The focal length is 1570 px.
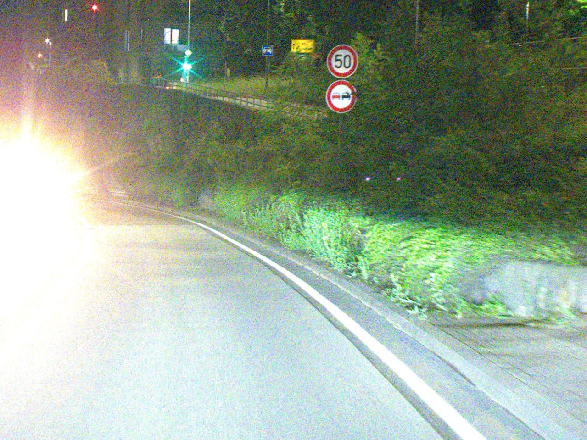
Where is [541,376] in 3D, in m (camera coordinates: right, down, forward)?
(1.63, 1.03, 10.45)

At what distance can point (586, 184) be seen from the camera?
619 inches

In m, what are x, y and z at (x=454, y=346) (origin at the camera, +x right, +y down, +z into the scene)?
(1.26, 0.98, 12.38)

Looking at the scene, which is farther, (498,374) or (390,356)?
(390,356)

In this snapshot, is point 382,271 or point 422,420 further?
point 382,271

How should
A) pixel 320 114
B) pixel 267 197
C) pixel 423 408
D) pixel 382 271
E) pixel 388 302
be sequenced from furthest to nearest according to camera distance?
pixel 267 197 > pixel 320 114 > pixel 382 271 > pixel 388 302 > pixel 423 408

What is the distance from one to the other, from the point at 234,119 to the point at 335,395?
43.6m

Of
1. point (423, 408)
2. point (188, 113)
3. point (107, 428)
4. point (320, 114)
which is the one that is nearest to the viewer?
point (107, 428)

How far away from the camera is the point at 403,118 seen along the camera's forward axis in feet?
65.7

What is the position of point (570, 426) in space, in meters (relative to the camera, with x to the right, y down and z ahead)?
(1.49, 1.11, 8.54)

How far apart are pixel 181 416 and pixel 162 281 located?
1143 centimetres

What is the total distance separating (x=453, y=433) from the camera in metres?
9.23

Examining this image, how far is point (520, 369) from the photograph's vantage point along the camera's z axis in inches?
429

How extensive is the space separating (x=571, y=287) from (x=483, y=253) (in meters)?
1.63

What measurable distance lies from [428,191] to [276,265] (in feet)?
24.9

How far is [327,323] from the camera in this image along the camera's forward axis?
15.5 meters

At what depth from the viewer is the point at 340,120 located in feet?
111

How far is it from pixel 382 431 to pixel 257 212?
97.1 feet

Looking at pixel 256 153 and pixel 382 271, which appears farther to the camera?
pixel 256 153

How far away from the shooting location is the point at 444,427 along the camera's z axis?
30.9ft

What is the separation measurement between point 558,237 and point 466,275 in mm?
1557

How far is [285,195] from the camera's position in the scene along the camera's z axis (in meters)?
37.4

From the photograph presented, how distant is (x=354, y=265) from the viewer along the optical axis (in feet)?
70.3
